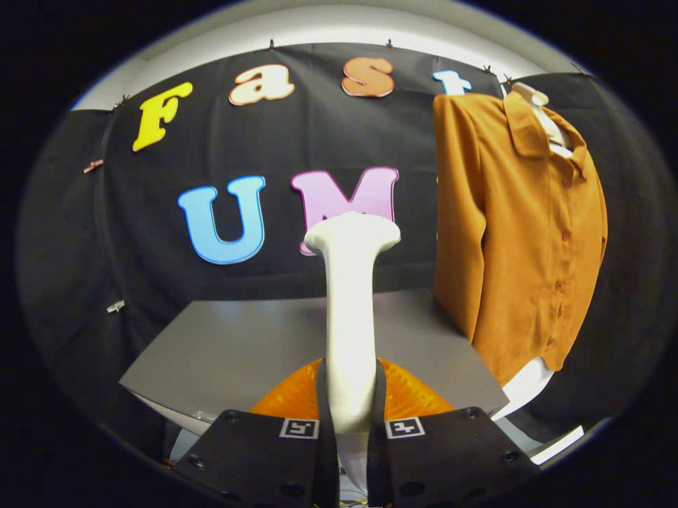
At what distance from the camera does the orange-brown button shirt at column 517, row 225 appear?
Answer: It's roughly 25.1 cm from the lens.
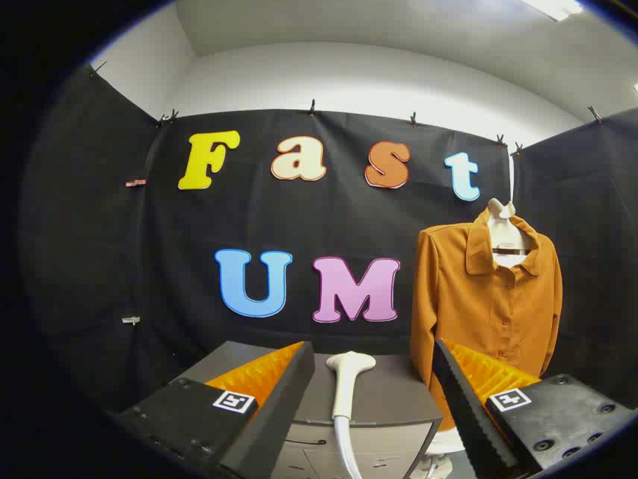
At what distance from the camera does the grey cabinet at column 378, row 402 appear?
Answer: It's roughly 36.6 cm from the lens.
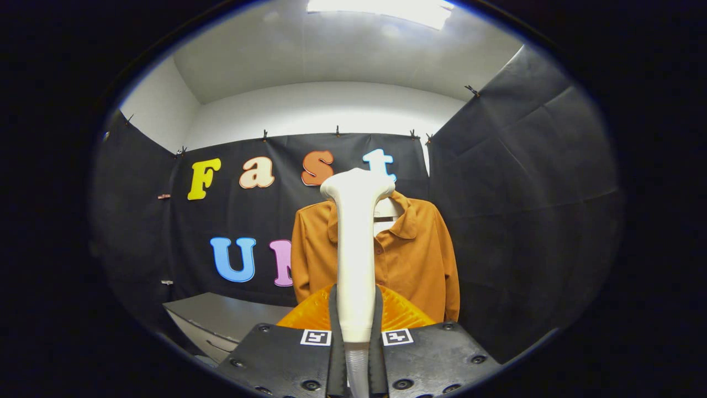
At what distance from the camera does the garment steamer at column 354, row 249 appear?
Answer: It's roughly 13.1 cm from the lens.
